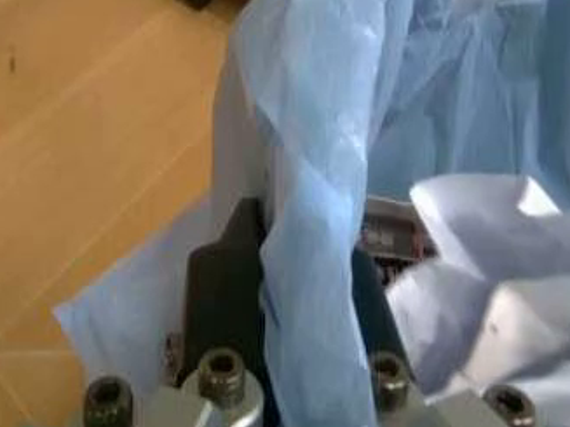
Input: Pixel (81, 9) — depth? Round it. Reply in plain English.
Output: I'd say 69 cm.
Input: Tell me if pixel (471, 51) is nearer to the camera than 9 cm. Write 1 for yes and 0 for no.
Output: 0
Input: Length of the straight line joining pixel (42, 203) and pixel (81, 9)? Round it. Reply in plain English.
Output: roughly 23 cm
